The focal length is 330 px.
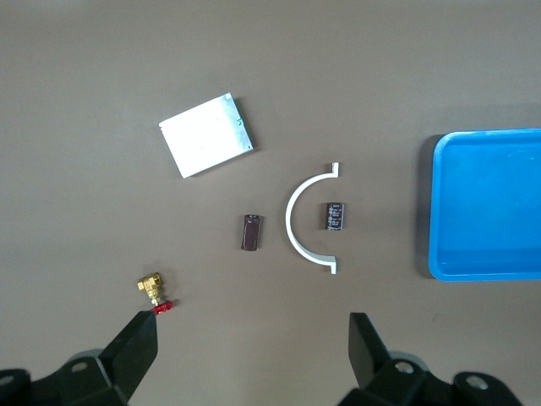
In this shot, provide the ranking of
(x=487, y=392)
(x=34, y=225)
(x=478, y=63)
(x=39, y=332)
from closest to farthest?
(x=487, y=392)
(x=478, y=63)
(x=34, y=225)
(x=39, y=332)

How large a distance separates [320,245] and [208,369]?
1.123 ft

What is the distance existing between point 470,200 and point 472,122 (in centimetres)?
13.8

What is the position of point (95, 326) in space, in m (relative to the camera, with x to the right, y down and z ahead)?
(-0.355, 0.240, 0.650)

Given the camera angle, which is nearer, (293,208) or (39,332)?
(293,208)

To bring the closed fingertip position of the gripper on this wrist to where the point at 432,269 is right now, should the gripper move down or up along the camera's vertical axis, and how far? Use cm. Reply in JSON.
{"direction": "down", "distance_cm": 4.9}

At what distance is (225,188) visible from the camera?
1.953 ft

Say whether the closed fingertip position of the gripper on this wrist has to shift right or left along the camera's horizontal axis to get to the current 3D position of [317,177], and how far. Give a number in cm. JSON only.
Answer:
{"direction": "right", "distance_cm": 8.6}

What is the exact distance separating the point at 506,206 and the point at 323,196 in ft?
1.089

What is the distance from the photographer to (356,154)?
22.81 inches

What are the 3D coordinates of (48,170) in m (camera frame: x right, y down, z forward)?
(-0.412, -0.066, 0.595)

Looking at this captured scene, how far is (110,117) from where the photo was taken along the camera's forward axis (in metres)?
0.577

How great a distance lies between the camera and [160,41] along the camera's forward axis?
0.553 meters

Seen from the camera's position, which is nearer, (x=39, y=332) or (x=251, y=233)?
(x=251, y=233)

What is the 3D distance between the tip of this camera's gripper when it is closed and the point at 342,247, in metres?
0.467

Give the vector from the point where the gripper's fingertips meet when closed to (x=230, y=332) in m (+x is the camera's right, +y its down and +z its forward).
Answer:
(-0.074, 0.187, 0.481)

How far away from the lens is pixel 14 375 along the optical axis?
100mm

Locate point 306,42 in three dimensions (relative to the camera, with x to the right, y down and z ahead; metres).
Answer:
(0.056, -0.276, 0.548)

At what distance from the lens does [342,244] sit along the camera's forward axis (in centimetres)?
60.9

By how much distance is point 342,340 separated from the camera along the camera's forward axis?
2.109ft

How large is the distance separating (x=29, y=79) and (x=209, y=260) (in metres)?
0.449

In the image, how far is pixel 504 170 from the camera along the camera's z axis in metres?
0.575

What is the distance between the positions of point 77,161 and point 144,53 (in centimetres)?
22.9

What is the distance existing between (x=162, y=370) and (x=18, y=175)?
466 millimetres

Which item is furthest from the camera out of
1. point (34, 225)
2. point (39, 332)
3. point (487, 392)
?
point (39, 332)

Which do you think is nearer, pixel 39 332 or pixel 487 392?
pixel 487 392

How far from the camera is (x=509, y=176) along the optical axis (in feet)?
1.892
